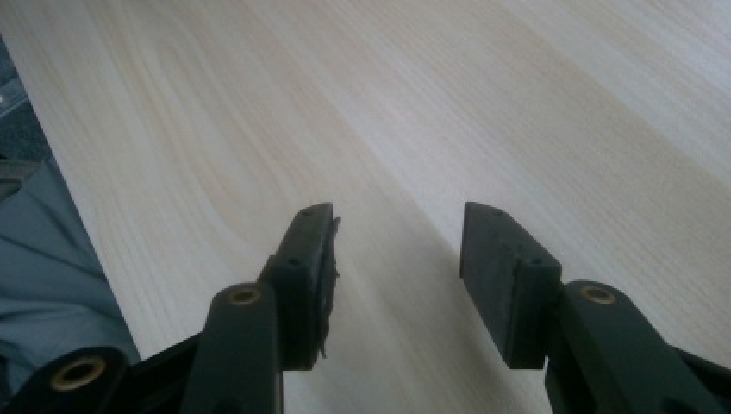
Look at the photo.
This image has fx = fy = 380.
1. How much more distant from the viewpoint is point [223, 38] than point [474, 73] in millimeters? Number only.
26
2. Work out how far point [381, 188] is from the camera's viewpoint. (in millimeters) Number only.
137
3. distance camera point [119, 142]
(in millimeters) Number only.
162
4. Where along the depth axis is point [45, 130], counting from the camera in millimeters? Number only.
169
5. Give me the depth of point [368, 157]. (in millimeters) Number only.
142
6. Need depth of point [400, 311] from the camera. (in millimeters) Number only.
123
